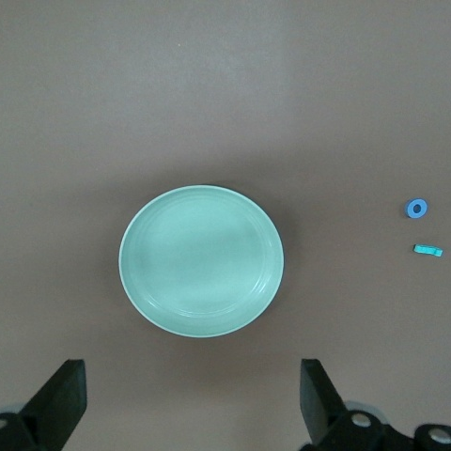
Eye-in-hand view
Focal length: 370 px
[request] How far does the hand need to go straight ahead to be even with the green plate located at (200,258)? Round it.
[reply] Roughly 29 centimeters.
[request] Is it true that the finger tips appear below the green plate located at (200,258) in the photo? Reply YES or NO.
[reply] YES.
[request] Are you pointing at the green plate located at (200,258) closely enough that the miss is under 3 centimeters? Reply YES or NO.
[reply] YES
